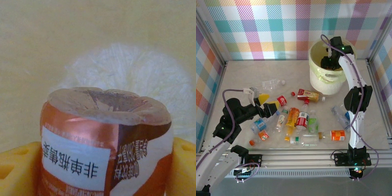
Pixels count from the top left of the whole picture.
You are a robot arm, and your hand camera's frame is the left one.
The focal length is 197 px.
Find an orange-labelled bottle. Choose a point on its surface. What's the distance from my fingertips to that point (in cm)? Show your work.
Where the fingertips would meet: at (102, 150), depth ≈ 9.3 cm
Orange-labelled bottle: at (105, 146), depth ≈ 6.1 cm
Ahead = object depth - fingertip depth = 6.1 - 9.3 = -3.2 cm
Right of the fingertips ≈ 0.1 cm
Down from the fingertips ≈ -1.4 cm
Straight-line distance = √(ahead² + right² + down²) = √((-3.2)² + 0.1² + (-1.4)²) = 3.5 cm
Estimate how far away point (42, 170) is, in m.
0.073
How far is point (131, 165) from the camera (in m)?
0.063
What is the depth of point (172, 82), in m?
0.252
